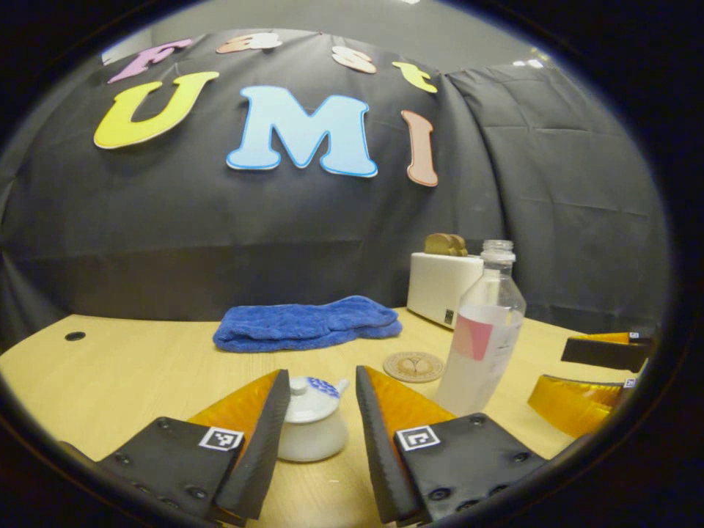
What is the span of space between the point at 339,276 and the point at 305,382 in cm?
42.8

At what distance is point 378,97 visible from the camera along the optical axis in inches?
23.20

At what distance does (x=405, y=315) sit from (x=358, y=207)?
1.095 feet

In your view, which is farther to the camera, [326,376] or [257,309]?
[257,309]

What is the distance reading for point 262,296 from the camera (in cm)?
49.9

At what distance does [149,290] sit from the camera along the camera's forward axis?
38.2 cm

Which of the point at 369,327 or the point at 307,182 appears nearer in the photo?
the point at 369,327

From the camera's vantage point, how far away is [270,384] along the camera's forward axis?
0.115 m

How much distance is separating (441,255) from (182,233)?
0.578 metres

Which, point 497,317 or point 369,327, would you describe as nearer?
point 497,317

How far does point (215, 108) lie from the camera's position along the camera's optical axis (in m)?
0.403

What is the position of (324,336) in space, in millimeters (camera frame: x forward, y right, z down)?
(400, -47, 147)

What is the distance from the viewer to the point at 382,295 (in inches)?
24.72

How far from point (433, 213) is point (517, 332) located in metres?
0.593

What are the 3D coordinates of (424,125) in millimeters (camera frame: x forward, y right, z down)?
(661, 271, -545)

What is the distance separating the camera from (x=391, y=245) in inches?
24.59

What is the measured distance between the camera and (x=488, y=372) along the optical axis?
0.148 meters
